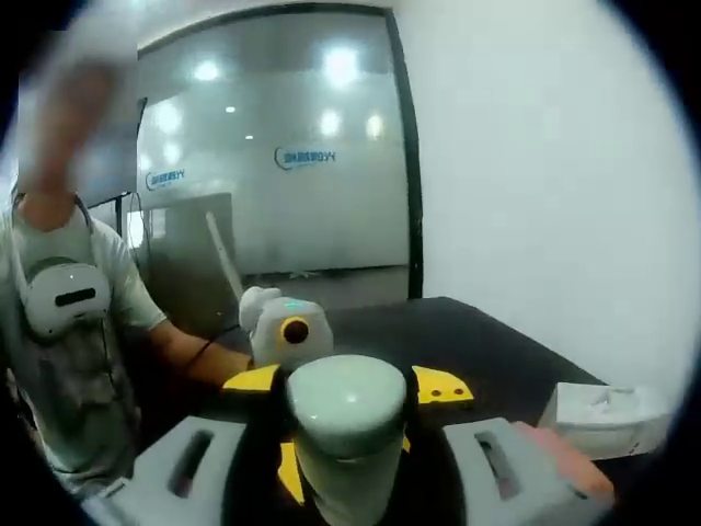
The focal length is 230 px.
Which of the spot at (468, 117) and the spot at (240, 273) is at the front, depth-wise?
(1) the spot at (240, 273)
(2) the spot at (468, 117)
-> 2
Now find how far the spot at (242, 114) is from the spot at (253, 323).
(1) 3056 millimeters
(2) 5498 millimeters
(3) 1699 millimeters
(4) 944 millimeters
-> 4
How far away does the spot at (164, 340) sit from the point where this was shot?
(1) 485 millimeters
(2) 281 millimeters
(3) 1445 millimeters
(4) 837 millimeters
-> 2
Checking: how far is the spot at (253, 323) from my camera right now?
(1) 116 millimeters
(2) 188 millimeters
(3) 72 millimeters
(4) 305 millimeters
-> 2
How far off is the spot at (242, 114) from whoever took this picture?
(1) 1137 millimeters
(2) 324 millimeters
(3) 493 millimeters
(4) 748 millimeters
-> 4
Looking at this photo, would you say the spot at (497, 104) is nearer to the camera than the spot at (451, 400)?
(1) Yes
(2) No
-> 2
Between the spot at (451, 400) and the spot at (497, 104), what's the distance?
(1) 1297 millimeters
(2) 635 millimeters
(3) 5411 millimeters
(4) 2649 millimeters
-> 2
Give me the direct distance from the spot at (468, 117) to the spot at (164, 340).
(1) 886 millimeters
(2) 461 millimeters
(3) 240 millimeters
-> 1
